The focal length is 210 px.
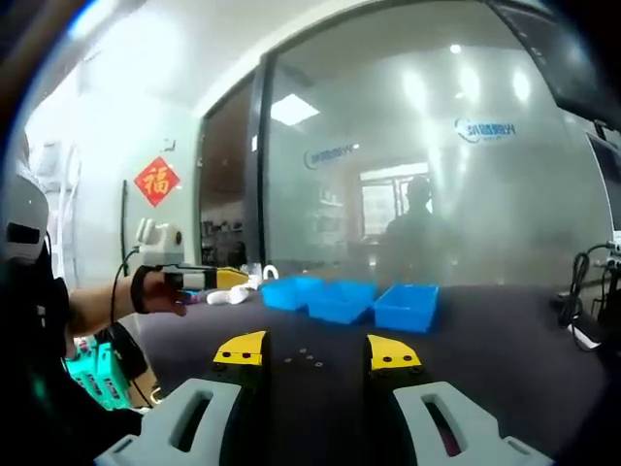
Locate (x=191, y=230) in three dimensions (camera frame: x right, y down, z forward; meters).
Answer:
(-1.148, -0.081, 1.556)

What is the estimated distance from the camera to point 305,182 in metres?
0.89

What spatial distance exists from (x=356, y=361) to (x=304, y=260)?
26.31 inches

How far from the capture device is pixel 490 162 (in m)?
0.47

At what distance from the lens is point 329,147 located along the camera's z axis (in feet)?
2.63

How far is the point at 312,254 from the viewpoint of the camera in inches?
34.96

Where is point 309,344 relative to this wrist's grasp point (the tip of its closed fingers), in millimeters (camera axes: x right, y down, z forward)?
(-34, 132, 208)

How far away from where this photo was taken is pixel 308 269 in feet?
2.98

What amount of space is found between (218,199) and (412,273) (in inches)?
56.18

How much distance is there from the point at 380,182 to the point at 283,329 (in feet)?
1.89

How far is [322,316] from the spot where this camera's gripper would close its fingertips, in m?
0.34

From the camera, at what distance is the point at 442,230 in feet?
1.94

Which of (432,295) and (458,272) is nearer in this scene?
(432,295)

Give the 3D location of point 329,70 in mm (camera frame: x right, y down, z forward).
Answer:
(37, -837, 764)

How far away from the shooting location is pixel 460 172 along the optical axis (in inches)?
21.17

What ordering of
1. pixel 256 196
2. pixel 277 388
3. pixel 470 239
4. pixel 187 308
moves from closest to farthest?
pixel 277 388 → pixel 187 308 → pixel 470 239 → pixel 256 196

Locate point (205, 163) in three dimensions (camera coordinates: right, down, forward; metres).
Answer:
(-1.054, -0.688, 1.555)

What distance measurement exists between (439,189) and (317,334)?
1.860ft

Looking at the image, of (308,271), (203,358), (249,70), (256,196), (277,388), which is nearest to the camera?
(277,388)

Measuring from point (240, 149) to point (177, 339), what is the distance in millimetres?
1284

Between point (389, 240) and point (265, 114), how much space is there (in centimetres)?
98.2

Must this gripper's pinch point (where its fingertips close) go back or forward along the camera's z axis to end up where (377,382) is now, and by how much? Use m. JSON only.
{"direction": "back", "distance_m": 0.065}

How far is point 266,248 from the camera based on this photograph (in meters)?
1.04

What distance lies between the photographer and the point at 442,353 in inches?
9.49

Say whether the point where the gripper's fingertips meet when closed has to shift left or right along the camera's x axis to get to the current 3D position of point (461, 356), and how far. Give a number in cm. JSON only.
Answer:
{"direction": "right", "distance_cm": 19.7}

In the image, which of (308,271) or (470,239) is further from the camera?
(308,271)

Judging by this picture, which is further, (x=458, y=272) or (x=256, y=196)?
(x=256, y=196)
